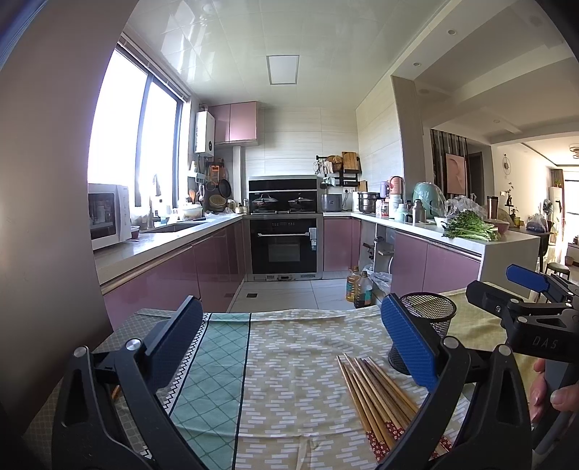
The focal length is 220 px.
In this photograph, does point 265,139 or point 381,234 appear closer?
point 381,234

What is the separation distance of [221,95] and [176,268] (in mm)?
2307

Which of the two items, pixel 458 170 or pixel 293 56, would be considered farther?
pixel 458 170

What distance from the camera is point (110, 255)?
0.560 m

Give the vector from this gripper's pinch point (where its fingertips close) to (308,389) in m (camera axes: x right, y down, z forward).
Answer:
(0.021, 0.165, 0.104)

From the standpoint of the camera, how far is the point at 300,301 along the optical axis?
6.720 feet

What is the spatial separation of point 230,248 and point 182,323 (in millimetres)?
1988

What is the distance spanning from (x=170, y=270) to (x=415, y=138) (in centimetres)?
216.6

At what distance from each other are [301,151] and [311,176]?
1.250 feet

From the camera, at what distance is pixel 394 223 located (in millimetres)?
1411

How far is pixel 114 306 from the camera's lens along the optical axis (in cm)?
45.1

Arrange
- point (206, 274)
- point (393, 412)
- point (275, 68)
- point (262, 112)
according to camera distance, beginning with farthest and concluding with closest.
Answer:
point (262, 112) → point (275, 68) → point (206, 274) → point (393, 412)

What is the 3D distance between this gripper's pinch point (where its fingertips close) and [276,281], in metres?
2.528

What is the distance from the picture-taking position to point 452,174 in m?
2.961

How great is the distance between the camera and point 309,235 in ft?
8.224

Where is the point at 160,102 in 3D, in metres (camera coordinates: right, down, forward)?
(-1.305, -1.306, 1.646)

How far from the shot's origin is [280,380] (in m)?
0.251

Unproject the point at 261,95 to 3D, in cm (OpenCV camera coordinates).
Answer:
(-37.0, -172.2, 237.2)

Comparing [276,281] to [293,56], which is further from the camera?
[276,281]

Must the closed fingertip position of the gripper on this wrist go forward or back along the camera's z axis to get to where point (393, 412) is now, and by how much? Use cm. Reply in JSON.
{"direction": "forward", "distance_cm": 4.2}

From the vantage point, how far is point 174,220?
1.818 metres

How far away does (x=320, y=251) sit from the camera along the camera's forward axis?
2544 millimetres

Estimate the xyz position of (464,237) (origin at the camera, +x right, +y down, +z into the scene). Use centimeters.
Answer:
(74.8, 1.6, 74.9)

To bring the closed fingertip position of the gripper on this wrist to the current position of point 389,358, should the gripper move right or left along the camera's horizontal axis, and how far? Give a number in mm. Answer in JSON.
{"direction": "right", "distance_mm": 147}

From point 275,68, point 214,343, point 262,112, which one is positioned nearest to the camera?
point 214,343

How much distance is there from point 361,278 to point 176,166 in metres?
2.212

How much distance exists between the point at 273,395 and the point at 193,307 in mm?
209
